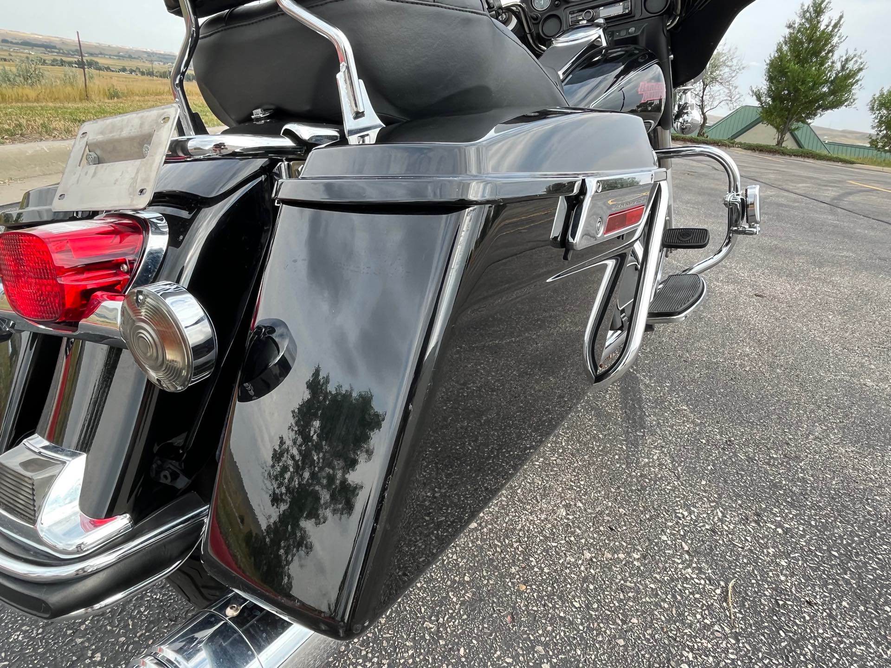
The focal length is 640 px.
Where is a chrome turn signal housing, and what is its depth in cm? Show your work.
Location: (168, 335)
Endpoints: (140, 288), (196, 382)
Size in the image = sqrt((196 - 140)^2 + (382 - 288)^2) = 109 px
Real size: about 8.2 cm
Depth = focal length * real size / size in the image = 640 * 8.2 / 109 = 48.1 cm
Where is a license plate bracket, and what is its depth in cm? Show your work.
Location: (117, 161)
Endpoints: (54, 210), (178, 109)
Size in the image = sqrt((178 - 54)^2 + (210 - 109)^2) = 160 px
Real size: about 13.6 cm
Depth = focal length * real size / size in the image = 640 * 13.6 / 160 = 54.4 cm
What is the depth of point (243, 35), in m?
0.627
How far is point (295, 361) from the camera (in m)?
0.491
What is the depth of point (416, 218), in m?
0.476
